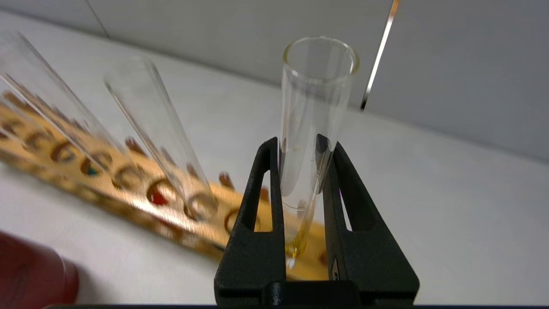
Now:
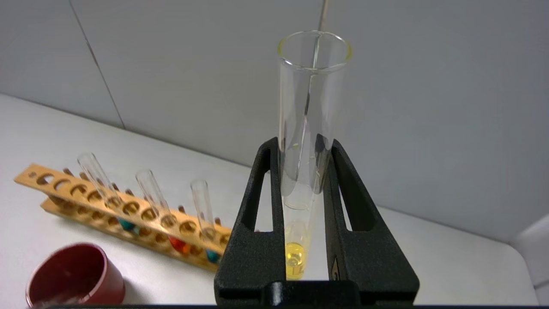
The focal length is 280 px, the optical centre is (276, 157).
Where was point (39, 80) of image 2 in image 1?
out of view
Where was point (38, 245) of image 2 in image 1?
out of view
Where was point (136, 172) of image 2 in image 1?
[118, 99]
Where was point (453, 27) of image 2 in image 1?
out of view
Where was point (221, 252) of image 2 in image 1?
[225, 248]
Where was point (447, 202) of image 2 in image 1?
out of view
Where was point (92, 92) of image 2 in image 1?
out of view
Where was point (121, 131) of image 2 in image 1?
[103, 43]
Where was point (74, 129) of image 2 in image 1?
[41, 42]
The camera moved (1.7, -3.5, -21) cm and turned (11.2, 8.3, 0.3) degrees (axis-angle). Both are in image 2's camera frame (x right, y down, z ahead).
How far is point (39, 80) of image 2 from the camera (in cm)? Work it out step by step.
Same point in image 1: out of view, so can't triangulate
Depth by eye ≈ 60.4 cm
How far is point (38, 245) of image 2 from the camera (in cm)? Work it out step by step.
Same point in image 1: out of view, so can't triangulate
Depth by eye ≈ 43.4 cm
